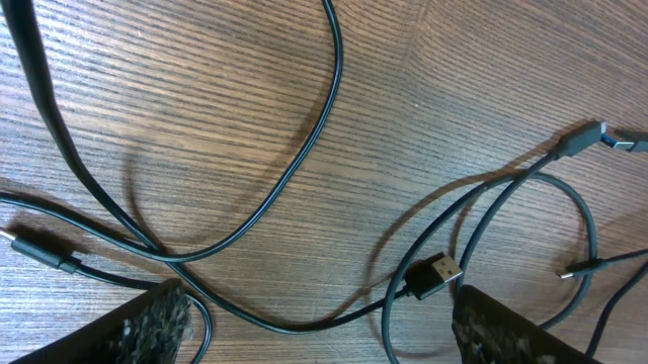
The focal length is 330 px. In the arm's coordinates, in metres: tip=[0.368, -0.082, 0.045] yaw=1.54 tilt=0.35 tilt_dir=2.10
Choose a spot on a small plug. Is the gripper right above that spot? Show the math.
Small plug: pixel (432, 272)
Where the gripper would land: (285, 224)
Error right in the picture ~ 0.076 m
Error up in the picture ~ -0.035 m
Picture right, in the arm's axes = (cos(yaw), sin(yaw)) = (cos(1.54), sin(1.54)) = (0.031, 1.000)
Picture up, in the arm's axes = (-sin(yaw), cos(yaw)) = (-1.000, 0.031)
Move = error right * picture right + error up * picture up = 0.076 * (0.031, 1.000) + (-0.035) * (-1.000, 0.031) = (0.037, 0.075) m
Target = tip + move = (0.368, -0.082) + (0.037, 0.075) = (0.405, -0.007) m
Length of the move = sqrt(0.037**2 + 0.075**2) = 0.084 m
Lined up (within 0.02 m)? 0.084 >= 0.02, so no
